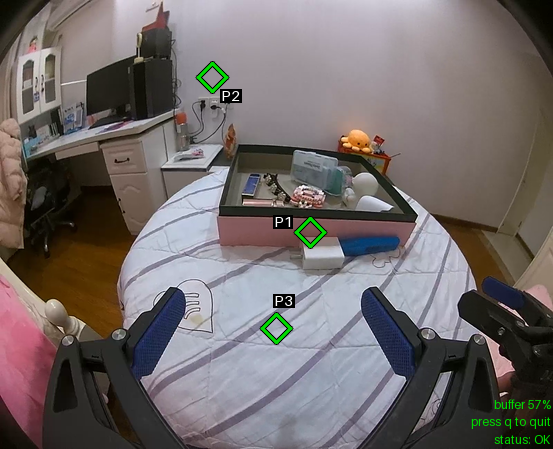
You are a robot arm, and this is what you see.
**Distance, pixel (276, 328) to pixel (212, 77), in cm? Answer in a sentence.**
The vector from pixel (276, 328) to pixel (212, 77) has a length of 145.9cm.

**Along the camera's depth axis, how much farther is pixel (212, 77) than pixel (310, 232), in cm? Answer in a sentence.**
The depth gap between pixel (310, 232) and the farther pixel (212, 77) is 83.3cm.

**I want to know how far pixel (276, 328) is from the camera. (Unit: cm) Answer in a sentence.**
The estimated depth of pixel (276, 328) from the camera is 18.7cm.

